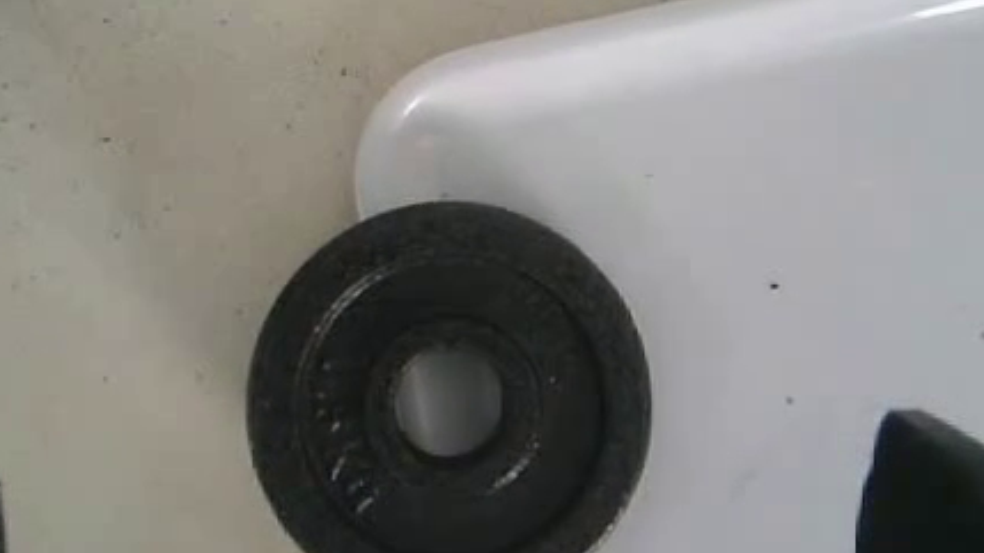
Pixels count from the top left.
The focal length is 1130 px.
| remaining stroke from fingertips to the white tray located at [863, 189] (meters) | 0.146 |
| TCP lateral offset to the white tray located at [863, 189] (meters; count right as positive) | 0.103 |
